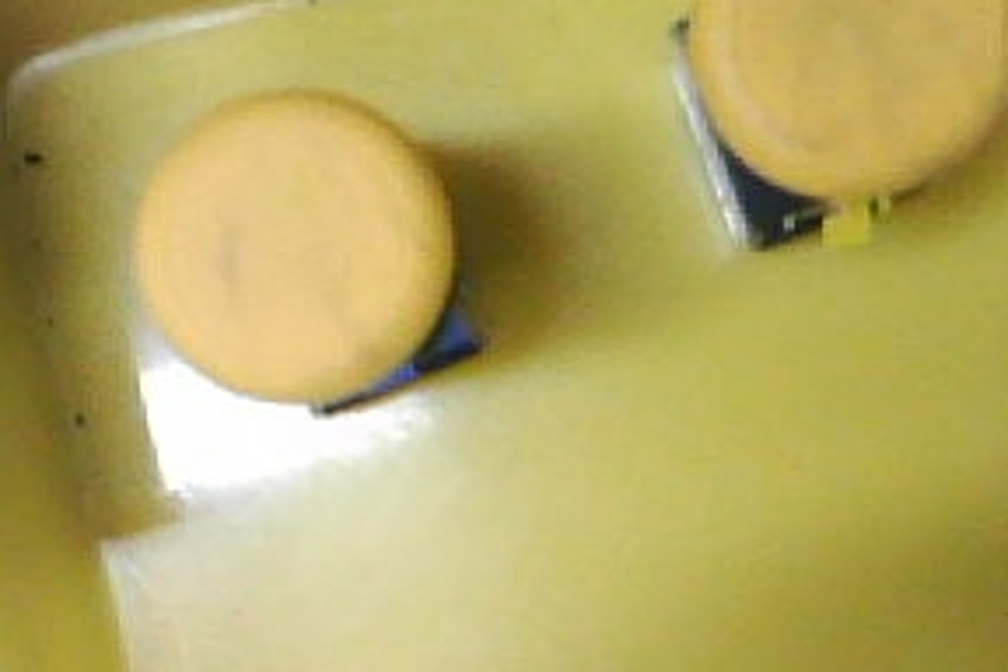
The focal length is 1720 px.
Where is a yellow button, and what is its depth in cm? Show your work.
Location: (295, 232)
Edge pixels: (185, 136), (408, 359)
Span in pixels = sqrt((408 - 185)^2 + (359 - 136)^2) = 315 px
Physical span: about 3.7 cm
Depth = focal length * physical span / span in pixels = 1720 * 3.7 / 315 = 20.2 cm
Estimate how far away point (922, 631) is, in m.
0.271
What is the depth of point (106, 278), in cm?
27.9
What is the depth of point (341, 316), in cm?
20.2
